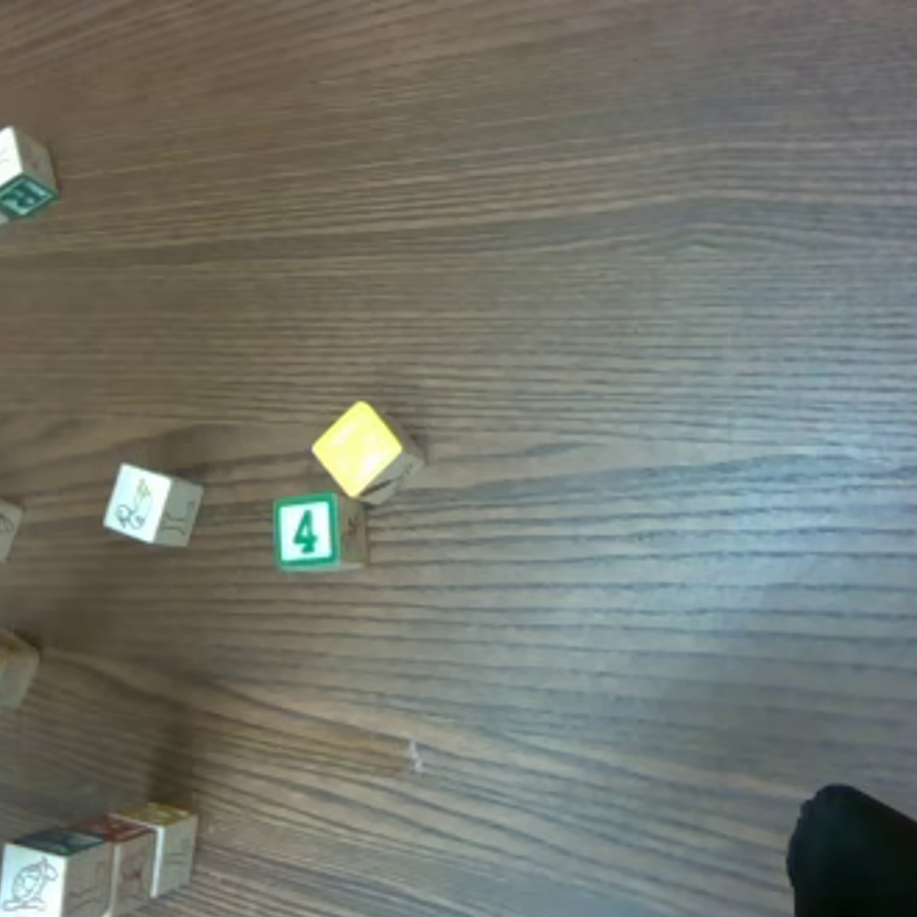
Suppose the camera were aimed squarely at the white turtle-pictured cube seen at column 151, row 514. Which way, left or right, should it pan to center the yellow cube seen at column 366, row 455?
1. left
2. right
2
To find the yellow cube seen at column 366, row 455 in the image after spotting the white turtle-pictured cube seen at column 151, row 514, should I look left or right?
1. left
2. right
2
